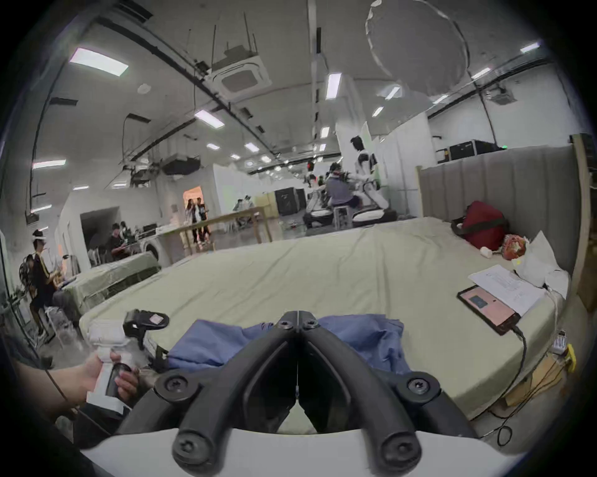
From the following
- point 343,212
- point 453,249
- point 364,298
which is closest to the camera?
point 364,298

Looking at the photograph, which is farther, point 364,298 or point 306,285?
point 306,285

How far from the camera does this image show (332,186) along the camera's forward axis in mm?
3077

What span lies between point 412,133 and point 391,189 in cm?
151.8

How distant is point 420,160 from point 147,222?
9256 mm

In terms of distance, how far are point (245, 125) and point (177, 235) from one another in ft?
14.90

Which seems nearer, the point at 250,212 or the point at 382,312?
the point at 382,312

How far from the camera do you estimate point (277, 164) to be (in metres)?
7.95

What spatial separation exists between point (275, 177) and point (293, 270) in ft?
26.35

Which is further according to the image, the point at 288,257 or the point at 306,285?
the point at 288,257

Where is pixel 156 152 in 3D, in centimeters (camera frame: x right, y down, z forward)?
(-619.0, -376.9, 540.6)

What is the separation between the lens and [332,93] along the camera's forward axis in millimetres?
3557

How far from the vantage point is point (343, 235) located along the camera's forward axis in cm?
106.8

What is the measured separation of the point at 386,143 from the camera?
3.18 m

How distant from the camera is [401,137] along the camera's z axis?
8.400ft

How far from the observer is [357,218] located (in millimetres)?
2582

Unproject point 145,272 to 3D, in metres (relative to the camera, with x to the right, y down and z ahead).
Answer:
(-1.916, 0.422, 1.647)

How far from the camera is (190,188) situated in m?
6.90

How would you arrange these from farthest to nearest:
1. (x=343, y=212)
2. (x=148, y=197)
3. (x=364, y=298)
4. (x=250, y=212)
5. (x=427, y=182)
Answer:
(x=148, y=197), (x=343, y=212), (x=250, y=212), (x=427, y=182), (x=364, y=298)

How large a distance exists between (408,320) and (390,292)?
11.3 centimetres

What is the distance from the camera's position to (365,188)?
2516 millimetres

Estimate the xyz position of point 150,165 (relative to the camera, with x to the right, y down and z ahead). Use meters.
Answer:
(-6.242, -3.106, 5.287)

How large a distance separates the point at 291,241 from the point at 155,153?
8.32m
